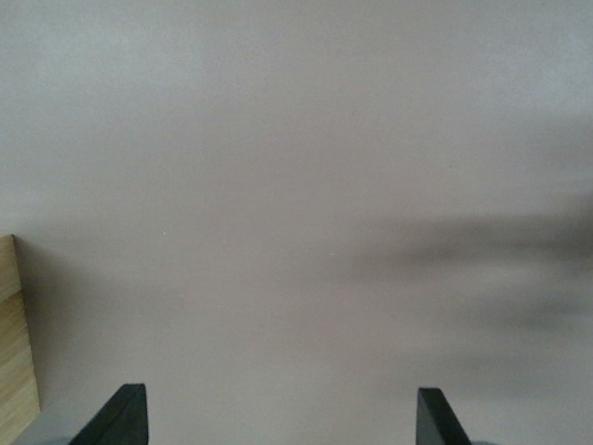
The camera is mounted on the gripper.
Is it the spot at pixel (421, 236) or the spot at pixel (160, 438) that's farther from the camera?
The spot at pixel (160, 438).
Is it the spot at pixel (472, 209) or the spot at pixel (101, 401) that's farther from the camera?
The spot at pixel (101, 401).
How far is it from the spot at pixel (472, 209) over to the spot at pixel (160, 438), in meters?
~0.533 m.
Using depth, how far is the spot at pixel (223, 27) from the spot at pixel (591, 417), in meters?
~0.696 m.
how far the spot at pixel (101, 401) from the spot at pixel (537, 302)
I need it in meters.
~0.608 m.
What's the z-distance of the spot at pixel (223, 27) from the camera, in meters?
~0.530 m.
